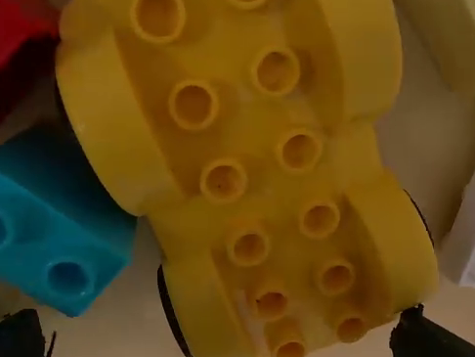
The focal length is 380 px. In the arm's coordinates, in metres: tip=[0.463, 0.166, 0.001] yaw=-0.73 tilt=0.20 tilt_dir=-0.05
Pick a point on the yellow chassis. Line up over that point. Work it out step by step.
Yellow chassis: pixel (271, 187)
Going straight down, the gripper lands at: (217, 333)
Gap right in the image ≈ 0.010 m
Gap up in the image ≈ 0.040 m
Image right, in the arm's axes = (cos(yaw), sin(yaw)) = (cos(-0.73), sin(-0.73)) = (0.745, -0.667)
Image up, in the arm's axes = (-sin(yaw), cos(yaw)) = (0.667, 0.745)
Move = gap right · image right + gap up · image up = 0.010 · (0.745, -0.667) + 0.040 · (0.667, 0.745) = (0.034, 0.023) m
Target = tip + move = (0.463, 0.166) + (0.034, 0.023) = (0.497, 0.189) m
Distance to move = √(0.034² + 0.023²) = 0.041 m
Already lined up (within 0.02 m)? 0.041 ≥ 0.02, so no
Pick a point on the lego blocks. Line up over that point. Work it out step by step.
Lego blocks: pixel (261, 114)
Going straight down, the gripper lands at: (217, 333)
Gap right in the image ≈ 0.007 m
Gap up in the image ≈ 0.055 m
Image right, in the arm's axes = (cos(yaw), sin(yaw)) = (cos(-0.73), sin(-0.73)) = (0.745, -0.667)
Image up, in the arm's axes = (-sin(yaw), cos(yaw)) = (0.667, 0.745)
Move = gap right · image right + gap up · image up = 0.007 · (0.745, -0.667) + 0.055 · (0.667, 0.745) = (0.042, 0.036) m
Target = tip + move = (0.463, 0.166) + (0.042, 0.036) = (0.505, 0.202) m
Distance to move = √(0.042² + 0.036²) = 0.055 m
Already lined up (within 0.02 m)? 0.055 ≥ 0.02, so no
